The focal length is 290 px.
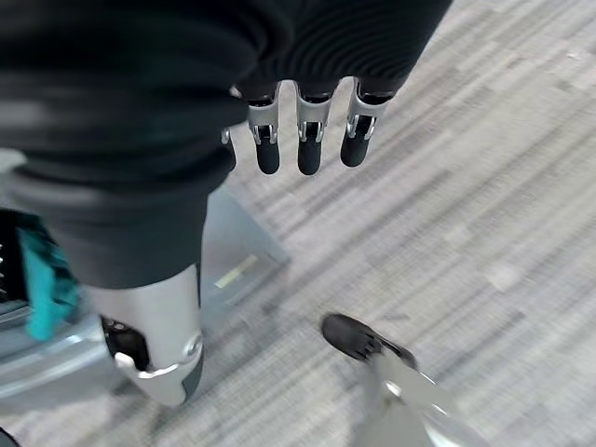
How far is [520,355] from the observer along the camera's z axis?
0.480 m

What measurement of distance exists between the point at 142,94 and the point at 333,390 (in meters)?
0.567

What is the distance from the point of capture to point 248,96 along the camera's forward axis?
0.387 ft

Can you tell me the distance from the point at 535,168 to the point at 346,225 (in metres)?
0.371

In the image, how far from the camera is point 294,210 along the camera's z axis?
643 mm

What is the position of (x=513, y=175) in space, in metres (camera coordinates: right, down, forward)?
(0.444, -0.124, 0.566)

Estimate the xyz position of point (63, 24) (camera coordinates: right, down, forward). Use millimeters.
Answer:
(-27, -27, 36)

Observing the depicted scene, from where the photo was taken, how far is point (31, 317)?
350 mm

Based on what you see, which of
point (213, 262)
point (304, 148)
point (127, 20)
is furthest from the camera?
point (213, 262)

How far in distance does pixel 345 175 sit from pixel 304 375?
417 mm

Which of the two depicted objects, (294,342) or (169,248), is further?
(294,342)

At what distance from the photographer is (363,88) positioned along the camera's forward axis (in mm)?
118

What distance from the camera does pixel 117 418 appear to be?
1.873 feet

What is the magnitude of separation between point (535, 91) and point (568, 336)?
0.494 meters

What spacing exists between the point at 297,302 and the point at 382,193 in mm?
288

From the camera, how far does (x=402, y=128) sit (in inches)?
25.75

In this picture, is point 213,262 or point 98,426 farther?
point 98,426

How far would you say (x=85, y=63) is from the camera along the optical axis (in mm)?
39

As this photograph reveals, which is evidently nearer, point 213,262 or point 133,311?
point 133,311

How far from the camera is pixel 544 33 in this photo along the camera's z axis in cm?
65.5

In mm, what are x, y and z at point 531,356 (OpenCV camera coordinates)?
(404, 190, 476)

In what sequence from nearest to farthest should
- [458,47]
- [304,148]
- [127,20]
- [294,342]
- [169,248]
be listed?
[127,20] → [169,248] → [304,148] → [294,342] → [458,47]

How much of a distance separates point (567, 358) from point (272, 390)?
49.0cm
